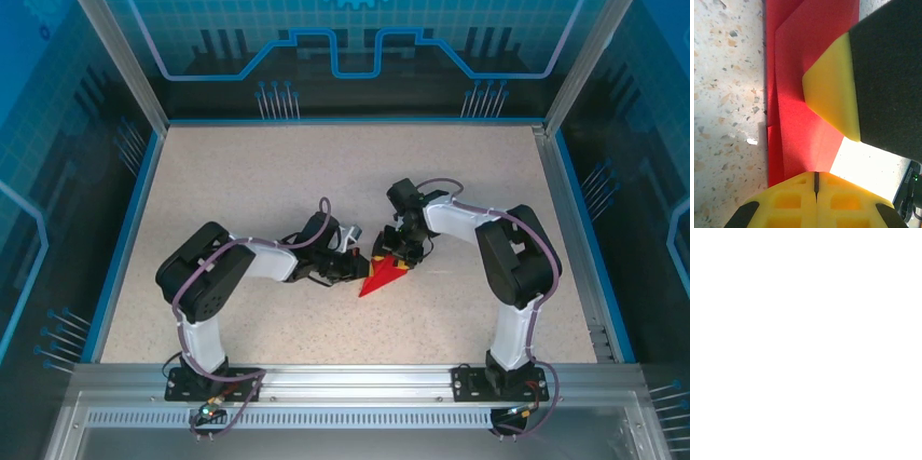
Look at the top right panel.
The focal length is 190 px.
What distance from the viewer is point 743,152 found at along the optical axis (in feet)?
0.27

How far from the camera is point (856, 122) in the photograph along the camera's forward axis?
6.2cm

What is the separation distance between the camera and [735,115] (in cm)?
7.7

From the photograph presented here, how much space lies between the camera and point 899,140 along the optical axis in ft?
0.18

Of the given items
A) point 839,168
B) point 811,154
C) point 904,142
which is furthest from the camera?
point 839,168

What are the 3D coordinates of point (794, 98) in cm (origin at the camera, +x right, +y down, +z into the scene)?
(-0.7, -0.8, 9.7)

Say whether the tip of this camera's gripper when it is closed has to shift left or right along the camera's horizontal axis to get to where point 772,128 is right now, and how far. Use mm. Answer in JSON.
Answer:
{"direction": "left", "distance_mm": 22}

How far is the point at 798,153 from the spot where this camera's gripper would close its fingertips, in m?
0.02

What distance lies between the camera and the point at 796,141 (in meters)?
0.10

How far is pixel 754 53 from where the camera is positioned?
0.264 ft

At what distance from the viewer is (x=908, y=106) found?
0.05m

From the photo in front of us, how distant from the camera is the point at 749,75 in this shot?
80 mm

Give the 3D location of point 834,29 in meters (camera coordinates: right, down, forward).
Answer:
(0.017, -0.055, 0.120)

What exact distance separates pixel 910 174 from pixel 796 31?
37.4 cm

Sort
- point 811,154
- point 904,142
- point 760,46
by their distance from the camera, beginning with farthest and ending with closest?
point 811,154 > point 760,46 > point 904,142

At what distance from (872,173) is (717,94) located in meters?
0.19

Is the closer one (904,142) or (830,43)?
(904,142)

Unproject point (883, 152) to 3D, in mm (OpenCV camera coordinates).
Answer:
(98, 50, 236)

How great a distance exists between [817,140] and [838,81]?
60 millimetres

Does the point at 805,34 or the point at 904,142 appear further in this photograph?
the point at 805,34

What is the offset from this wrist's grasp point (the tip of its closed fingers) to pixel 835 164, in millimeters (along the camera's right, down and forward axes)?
(17, 6, 51)

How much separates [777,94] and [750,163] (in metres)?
0.04

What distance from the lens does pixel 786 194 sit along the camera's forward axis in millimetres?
71

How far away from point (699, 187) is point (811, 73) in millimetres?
63

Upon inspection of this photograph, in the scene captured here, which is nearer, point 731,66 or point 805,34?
point 731,66

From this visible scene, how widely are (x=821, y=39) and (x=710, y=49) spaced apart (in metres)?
0.06

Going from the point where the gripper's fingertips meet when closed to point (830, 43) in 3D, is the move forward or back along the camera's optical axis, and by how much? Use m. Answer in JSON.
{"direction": "forward", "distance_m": 0.025}
